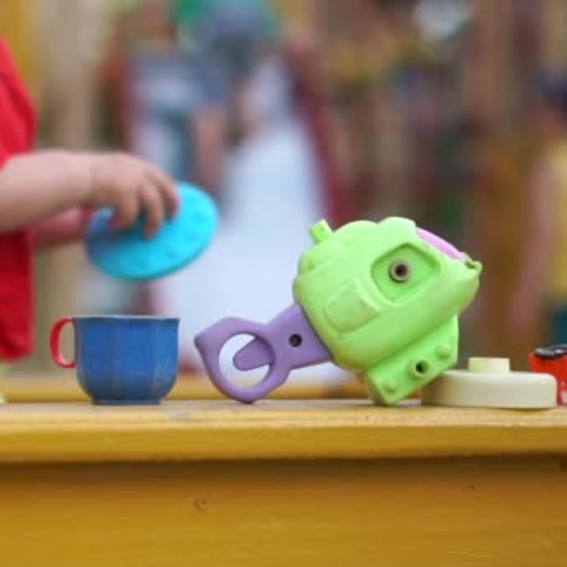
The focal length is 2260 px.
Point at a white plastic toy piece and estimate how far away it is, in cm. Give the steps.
Location: (491, 387)
Opposite edges: (426, 387), (556, 388)
Span in pixels = √((556 - 426)² + (388 - 387)²) = 130 px
Actual span ≈ 8.3 cm
Distance from the camera = focal length × actual span / span in pixels = 2260 × 8.3 / 130 = 144.3 cm
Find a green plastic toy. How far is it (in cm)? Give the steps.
Location: (358, 314)
Opposite edges: (206, 367), (481, 271)
Span in pixels = √((481 - 206)² + (367 - 271)²) = 291 px
Actual span ≈ 18.8 cm
Distance from the camera = focal length × actual span / span in pixels = 2260 × 18.8 / 291 = 146.0 cm
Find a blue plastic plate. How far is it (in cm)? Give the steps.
Location: (156, 247)
Opposite edges: (92, 261), (216, 218)
Span in pixels = √((216 - 92)² + (261 - 218)²) = 131 px
Actual span ≈ 10.4 cm
Distance from the camera = focal length × actual span / span in pixels = 2260 × 10.4 / 131 = 179.4 cm
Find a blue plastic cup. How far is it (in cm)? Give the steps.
Location: (121, 357)
Opposite edges: (50, 345), (178, 365)
Span in pixels = √((178 - 50)² + (365 - 345)²) = 130 px
Actual span ≈ 8.3 cm
Distance from the camera = focal length × actual span / span in pixels = 2260 × 8.3 / 130 = 144.3 cm
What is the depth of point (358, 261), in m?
1.454
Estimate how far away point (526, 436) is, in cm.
140.2
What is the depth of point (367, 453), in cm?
136.6
